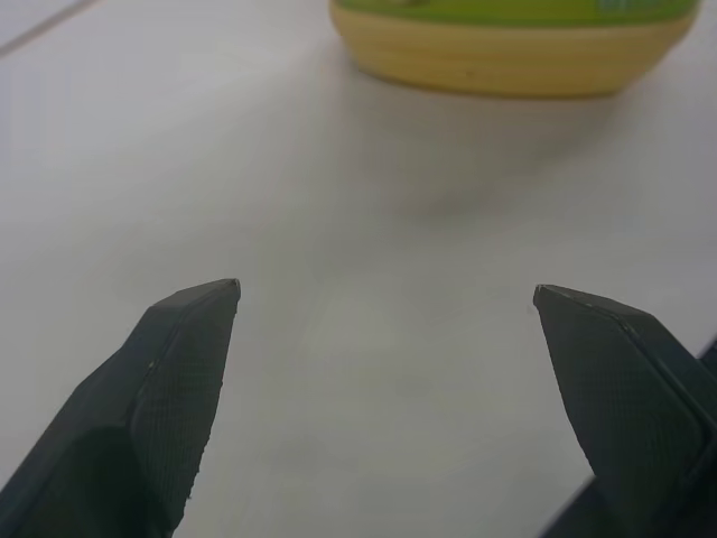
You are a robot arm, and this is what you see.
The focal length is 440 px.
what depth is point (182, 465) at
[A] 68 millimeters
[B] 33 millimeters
A

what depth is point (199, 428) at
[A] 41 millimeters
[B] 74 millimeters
B

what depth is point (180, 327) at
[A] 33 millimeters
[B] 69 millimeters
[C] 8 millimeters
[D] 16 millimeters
B

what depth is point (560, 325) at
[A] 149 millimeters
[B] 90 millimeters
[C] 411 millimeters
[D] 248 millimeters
B

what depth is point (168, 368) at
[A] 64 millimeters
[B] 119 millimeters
A

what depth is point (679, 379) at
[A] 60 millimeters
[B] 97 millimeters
A

